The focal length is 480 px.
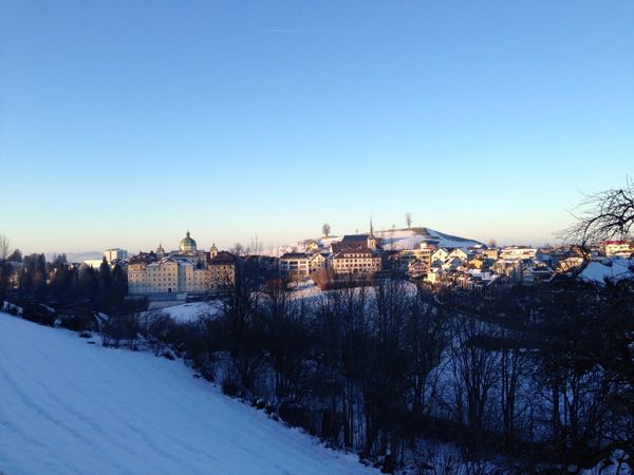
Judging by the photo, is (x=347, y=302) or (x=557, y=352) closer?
(x=557, y=352)

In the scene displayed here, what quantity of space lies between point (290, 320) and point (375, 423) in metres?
8.36

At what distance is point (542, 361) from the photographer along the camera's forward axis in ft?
19.7

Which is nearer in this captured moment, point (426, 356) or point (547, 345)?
point (547, 345)

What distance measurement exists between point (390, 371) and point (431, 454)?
3.43 metres

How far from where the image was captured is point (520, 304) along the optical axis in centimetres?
1758

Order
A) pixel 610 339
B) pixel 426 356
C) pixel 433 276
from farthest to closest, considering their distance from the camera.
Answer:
pixel 433 276, pixel 426 356, pixel 610 339

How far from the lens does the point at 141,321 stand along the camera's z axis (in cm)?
2731

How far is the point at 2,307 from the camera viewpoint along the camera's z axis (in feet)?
71.2

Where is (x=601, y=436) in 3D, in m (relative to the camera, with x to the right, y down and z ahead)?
(3.19, 2.23, 5.38)

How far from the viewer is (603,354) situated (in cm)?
509

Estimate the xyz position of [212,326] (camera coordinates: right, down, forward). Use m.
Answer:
(-4.89, 4.20, 22.55)

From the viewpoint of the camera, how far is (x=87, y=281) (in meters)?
59.4

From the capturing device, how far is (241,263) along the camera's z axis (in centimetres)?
2472

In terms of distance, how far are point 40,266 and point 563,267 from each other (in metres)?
78.9

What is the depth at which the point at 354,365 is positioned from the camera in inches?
621

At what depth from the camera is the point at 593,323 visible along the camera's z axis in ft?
16.9

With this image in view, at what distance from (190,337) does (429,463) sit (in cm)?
1322

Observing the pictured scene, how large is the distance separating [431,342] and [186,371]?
890cm

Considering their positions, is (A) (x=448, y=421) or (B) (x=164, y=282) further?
(B) (x=164, y=282)

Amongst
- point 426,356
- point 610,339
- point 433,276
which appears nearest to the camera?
point 610,339

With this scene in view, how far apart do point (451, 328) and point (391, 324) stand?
342 centimetres

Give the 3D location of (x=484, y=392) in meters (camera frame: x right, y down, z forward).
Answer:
(5.25, 4.85, 15.02)
